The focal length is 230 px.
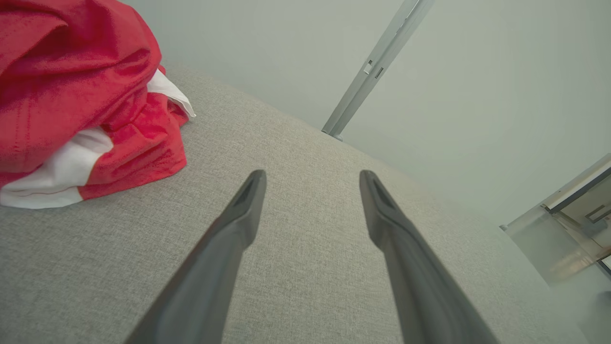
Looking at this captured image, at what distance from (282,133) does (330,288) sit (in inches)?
9.41

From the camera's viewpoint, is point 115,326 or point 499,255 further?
point 499,255

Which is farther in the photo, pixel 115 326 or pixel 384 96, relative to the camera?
pixel 384 96

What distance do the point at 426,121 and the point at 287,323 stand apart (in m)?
0.792

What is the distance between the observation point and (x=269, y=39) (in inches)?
25.35

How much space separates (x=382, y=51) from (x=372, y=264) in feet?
2.019

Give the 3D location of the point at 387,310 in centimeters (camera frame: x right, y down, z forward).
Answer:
(8.2, 14.5, 22.8)

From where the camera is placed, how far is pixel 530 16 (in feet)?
1.969

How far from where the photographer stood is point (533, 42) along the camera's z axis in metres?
0.636

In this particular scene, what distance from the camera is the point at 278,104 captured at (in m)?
0.752

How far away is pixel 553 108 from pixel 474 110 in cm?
27.2

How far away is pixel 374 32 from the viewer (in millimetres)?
632

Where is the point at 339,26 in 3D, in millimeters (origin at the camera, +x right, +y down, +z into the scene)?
(93, -370, 624)

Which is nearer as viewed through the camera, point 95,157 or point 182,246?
point 95,157

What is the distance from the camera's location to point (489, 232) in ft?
1.761

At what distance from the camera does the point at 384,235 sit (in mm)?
80

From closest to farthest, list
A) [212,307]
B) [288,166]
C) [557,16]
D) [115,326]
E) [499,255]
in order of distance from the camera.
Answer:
[212,307], [115,326], [288,166], [499,255], [557,16]

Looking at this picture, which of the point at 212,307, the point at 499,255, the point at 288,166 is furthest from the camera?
the point at 499,255

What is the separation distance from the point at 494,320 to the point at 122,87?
48.5 centimetres

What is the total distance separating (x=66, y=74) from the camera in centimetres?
14.8

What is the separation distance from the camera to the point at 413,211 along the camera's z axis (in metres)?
0.396

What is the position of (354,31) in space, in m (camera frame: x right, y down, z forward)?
(0.136, -0.362, 0.630)

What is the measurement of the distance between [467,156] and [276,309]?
941mm
